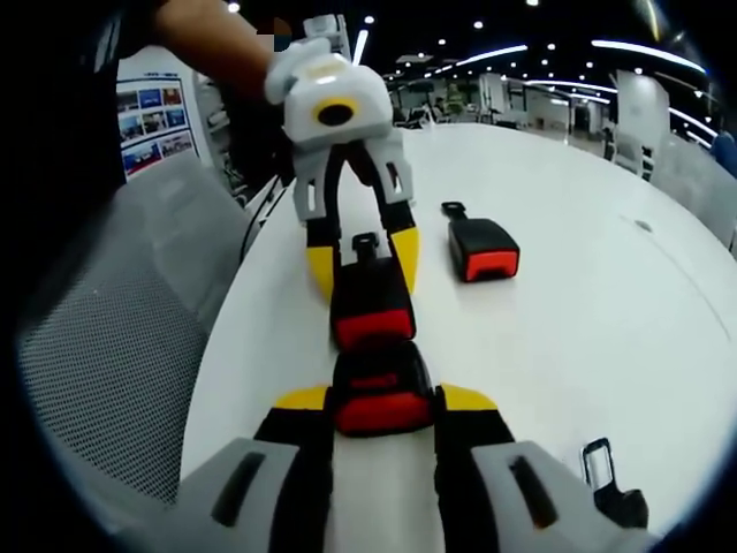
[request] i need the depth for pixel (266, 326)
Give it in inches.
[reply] 7.3
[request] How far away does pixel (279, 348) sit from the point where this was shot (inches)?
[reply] 6.5
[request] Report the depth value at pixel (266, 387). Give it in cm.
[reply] 14.1
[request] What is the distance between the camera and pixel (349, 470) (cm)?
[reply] 9.7
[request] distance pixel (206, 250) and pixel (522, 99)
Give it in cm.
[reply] 700.4
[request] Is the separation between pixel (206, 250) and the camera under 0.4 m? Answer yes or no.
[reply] Yes.
